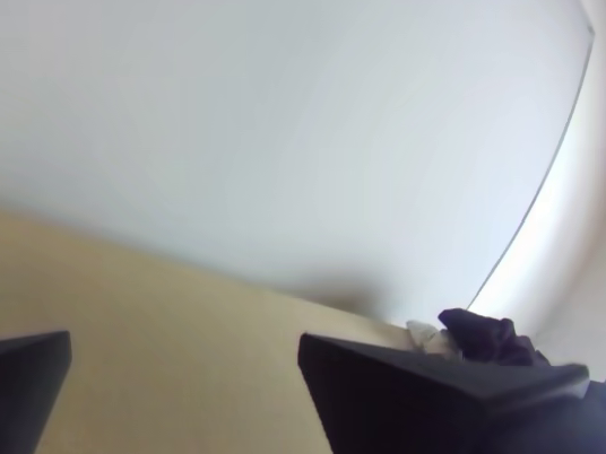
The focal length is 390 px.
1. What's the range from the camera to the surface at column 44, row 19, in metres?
0.422 m
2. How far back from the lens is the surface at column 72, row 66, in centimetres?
47.5 cm
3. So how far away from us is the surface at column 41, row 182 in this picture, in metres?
0.526 m
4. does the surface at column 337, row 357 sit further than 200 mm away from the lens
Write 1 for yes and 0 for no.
0
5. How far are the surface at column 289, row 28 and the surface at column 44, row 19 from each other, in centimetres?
39.3 cm
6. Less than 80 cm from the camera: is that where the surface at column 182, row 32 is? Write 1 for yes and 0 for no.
1
